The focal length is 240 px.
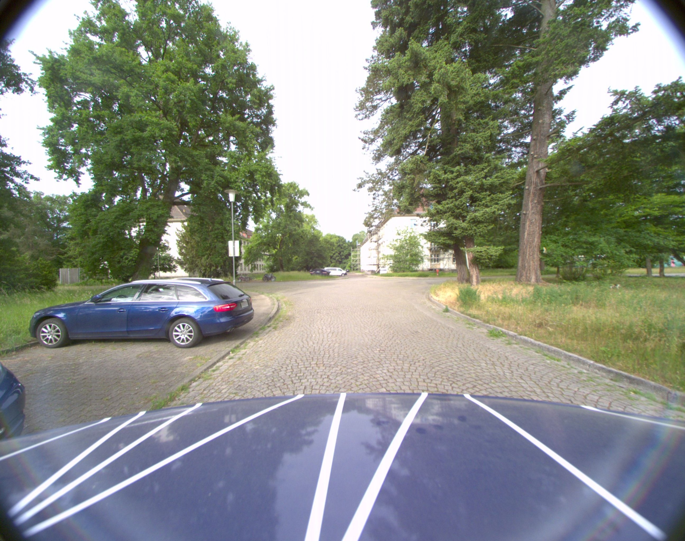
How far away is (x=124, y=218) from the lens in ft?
54.9

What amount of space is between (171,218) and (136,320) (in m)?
16.3

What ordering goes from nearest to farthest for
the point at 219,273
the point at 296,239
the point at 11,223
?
1. the point at 11,223
2. the point at 219,273
3. the point at 296,239

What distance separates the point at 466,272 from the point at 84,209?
98.2 ft

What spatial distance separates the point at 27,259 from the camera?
65.1 ft

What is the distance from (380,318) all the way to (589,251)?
998cm

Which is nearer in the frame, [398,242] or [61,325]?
[61,325]

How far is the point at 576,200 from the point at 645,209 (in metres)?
9.41

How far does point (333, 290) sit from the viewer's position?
18.5 meters

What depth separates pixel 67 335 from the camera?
498 centimetres

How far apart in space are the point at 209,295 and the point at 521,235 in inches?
565

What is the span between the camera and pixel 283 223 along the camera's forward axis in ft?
171

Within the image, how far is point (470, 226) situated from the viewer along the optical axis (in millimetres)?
11729

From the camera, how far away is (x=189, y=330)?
4939 millimetres

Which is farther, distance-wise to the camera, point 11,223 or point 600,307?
point 11,223

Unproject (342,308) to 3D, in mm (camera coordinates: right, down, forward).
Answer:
(-64, 1494, 10210)

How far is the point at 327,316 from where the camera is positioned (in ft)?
28.3

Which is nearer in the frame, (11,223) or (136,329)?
(136,329)

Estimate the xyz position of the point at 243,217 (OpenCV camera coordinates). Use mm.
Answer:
(-11517, -6397, 27448)

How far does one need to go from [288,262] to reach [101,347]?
5061 centimetres

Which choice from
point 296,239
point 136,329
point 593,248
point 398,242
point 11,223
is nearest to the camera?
point 136,329

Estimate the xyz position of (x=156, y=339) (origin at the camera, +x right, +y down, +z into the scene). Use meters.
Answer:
(-3.86, 1.36, 4.96)

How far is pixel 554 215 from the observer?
1521 centimetres
